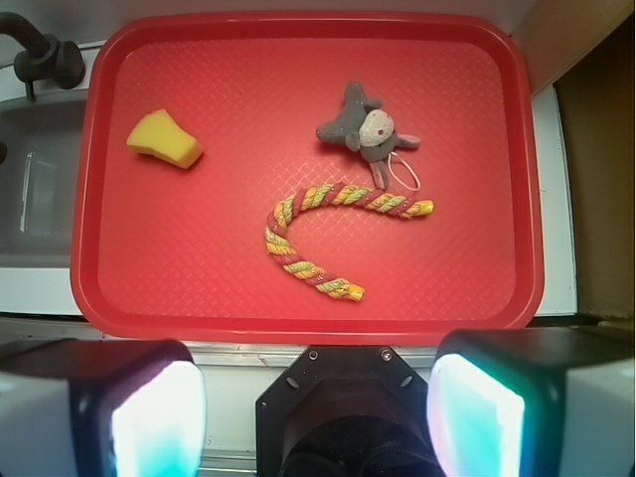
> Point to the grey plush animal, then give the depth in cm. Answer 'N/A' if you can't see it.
(363, 131), 28 cm
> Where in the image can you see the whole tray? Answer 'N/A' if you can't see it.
(308, 303)
